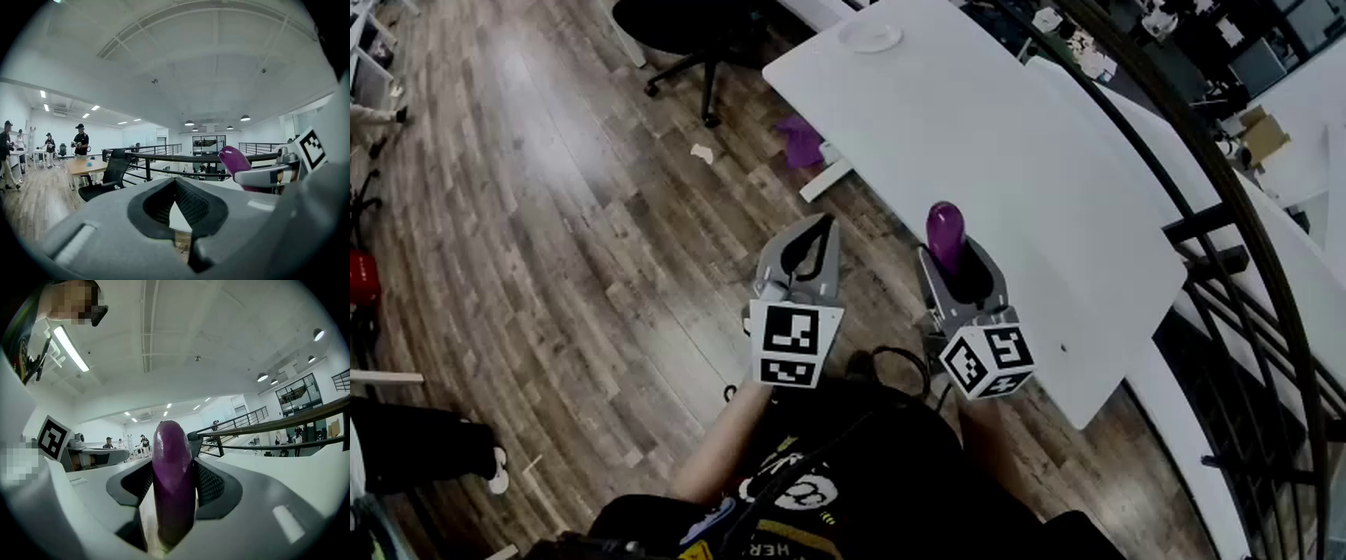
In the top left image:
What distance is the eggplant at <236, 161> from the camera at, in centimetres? Looks like 14.6 centimetres.
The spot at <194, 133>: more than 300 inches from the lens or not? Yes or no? No
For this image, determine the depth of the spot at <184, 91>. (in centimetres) 198.0 centimetres or so.
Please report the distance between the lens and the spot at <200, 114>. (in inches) It's about 125.4 inches away.
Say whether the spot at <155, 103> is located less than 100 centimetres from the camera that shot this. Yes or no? No
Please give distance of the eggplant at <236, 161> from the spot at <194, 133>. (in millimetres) 4115 millimetres or so.
